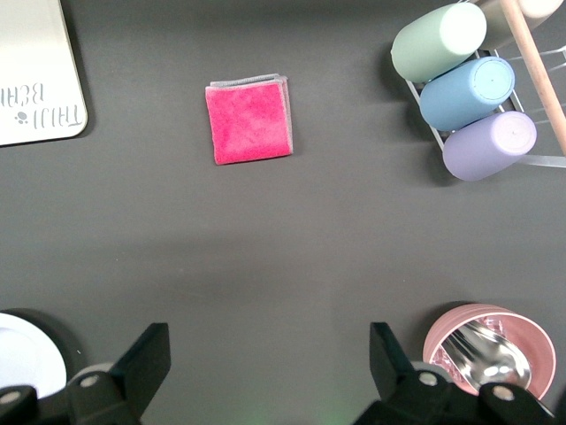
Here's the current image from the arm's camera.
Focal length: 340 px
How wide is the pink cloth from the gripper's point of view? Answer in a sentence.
That'd be about 119mm.
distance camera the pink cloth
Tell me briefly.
Somewhere near 514mm.
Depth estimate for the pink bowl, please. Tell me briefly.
Depth: 538mm.
